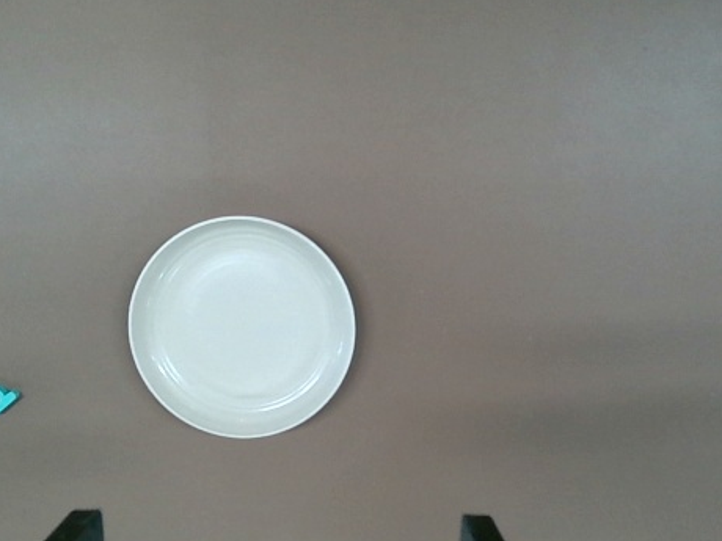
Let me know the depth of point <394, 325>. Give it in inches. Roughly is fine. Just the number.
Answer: 22
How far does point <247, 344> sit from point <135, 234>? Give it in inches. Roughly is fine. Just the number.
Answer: 6
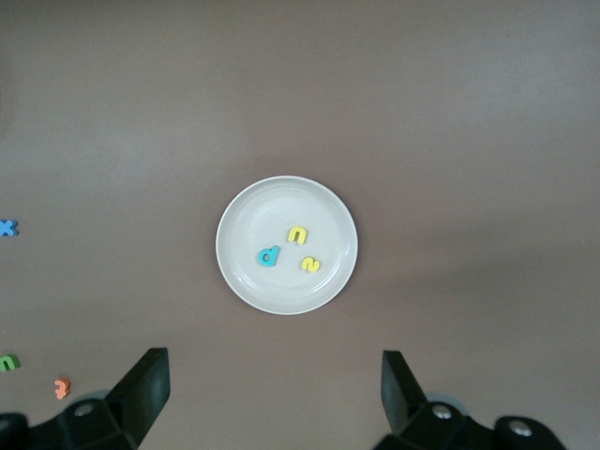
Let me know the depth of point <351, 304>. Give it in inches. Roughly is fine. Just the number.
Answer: 21
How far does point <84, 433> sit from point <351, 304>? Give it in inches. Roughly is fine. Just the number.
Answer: 19
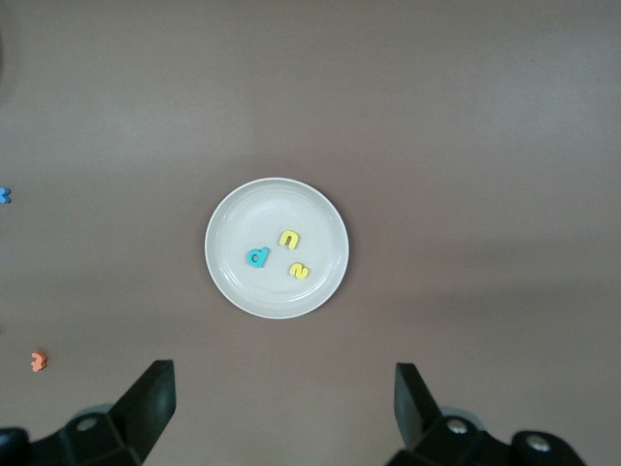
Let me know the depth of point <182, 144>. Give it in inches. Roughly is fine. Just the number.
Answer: 21
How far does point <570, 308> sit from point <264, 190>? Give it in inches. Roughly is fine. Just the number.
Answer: 18
